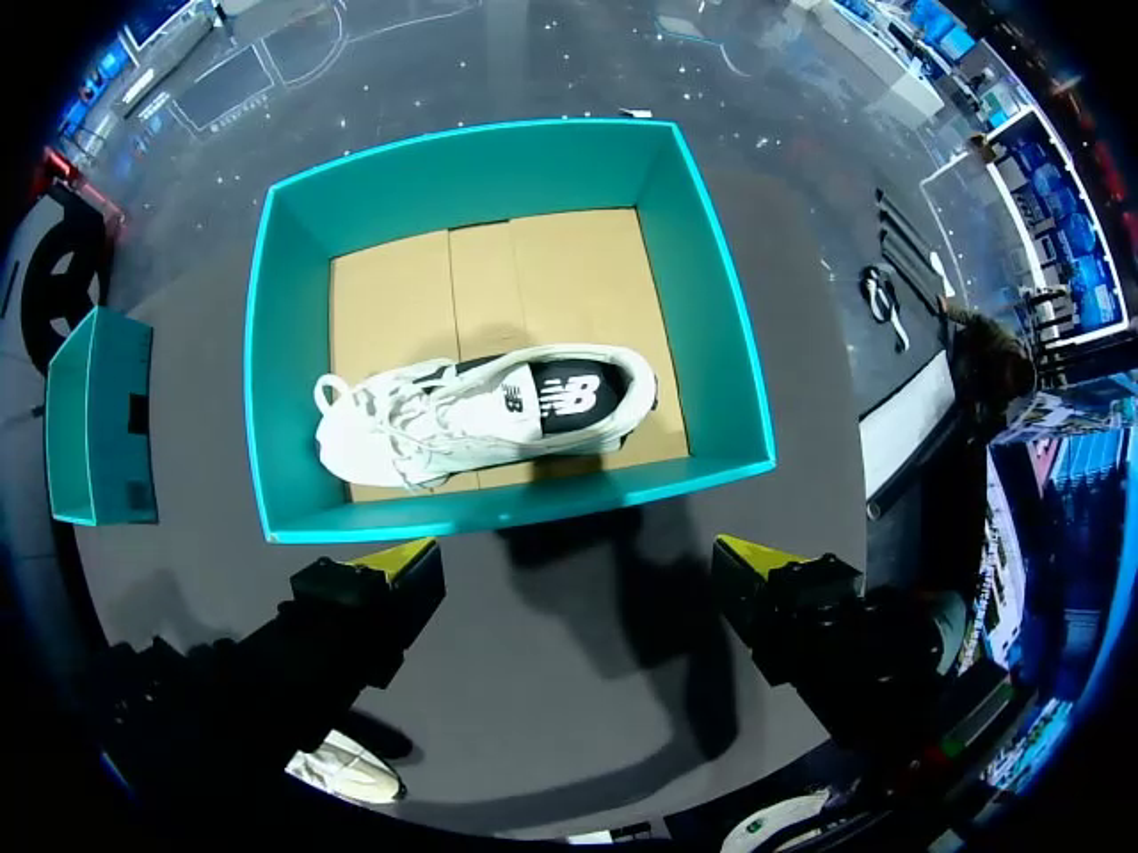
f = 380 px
i wonder if the shoe at pixel 479,404 is wider than 7 inches
True or false?
false
